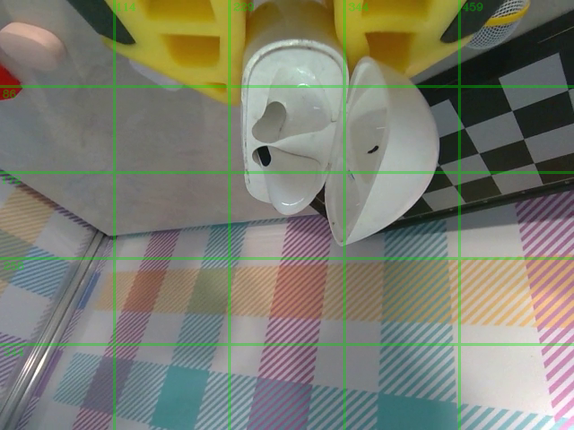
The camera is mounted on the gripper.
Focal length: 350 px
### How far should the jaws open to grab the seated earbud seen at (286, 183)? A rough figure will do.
14 millimetres

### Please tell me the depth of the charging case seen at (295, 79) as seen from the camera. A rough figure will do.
65 millimetres

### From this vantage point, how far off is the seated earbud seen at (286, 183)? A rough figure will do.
78 millimetres

